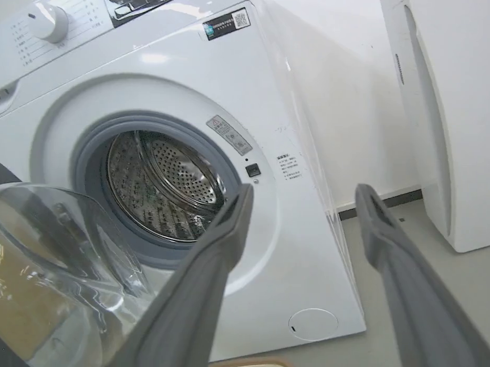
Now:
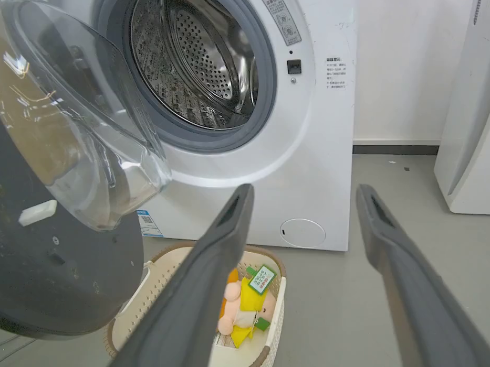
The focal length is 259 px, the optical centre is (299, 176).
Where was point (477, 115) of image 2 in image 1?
[438, 156]
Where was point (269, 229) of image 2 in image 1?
[277, 329]
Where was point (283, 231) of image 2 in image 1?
[293, 328]
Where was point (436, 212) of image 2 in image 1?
[444, 257]
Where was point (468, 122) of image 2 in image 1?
[434, 164]
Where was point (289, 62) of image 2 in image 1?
[247, 167]
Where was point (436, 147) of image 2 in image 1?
[419, 190]
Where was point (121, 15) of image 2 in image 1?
[97, 166]
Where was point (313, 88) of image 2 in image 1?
[275, 183]
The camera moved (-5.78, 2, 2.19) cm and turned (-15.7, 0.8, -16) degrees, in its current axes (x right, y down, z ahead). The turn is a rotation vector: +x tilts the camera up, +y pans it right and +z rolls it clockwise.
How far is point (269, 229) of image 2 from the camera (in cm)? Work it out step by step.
Same point in image 1: (277, 329)
Lens distortion: small
Corrected for the turn = (277, 329) rotated by (15.7, -0.8, 16) degrees = (248, 235)
Parallax in x = 248 - 269 = -21 px
Pixels from centre = 248 - 299 = -51 px
Depth = (focal length * move right - pixels from centre * move ahead) / parallax = (259 * (-5.78) - (-51) * 2.19) / (-21) = (-1497.02 - (-111.69)) / (-21) = -1385.33 / (-21) = 66.0 cm
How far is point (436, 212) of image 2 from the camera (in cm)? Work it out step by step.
Same point in image 1: (444, 257)
Lens distortion: small
Corrected for the turn = (444, 257) rotated by (15.7, -0.8, 16) degrees = (414, 217)
Parallax in x = 414 - 436 = -22 px
Pixels from centre = 414 - 299 = 115 px
Depth = (focal length * move right - pixels from centre * move ahead) / parallax = (259 * (-5.78) - 115 * 2.19) / (-22) = (-1497.02 - 251.85) / (-22) = -1748.87 / (-22) = 79.5 cm
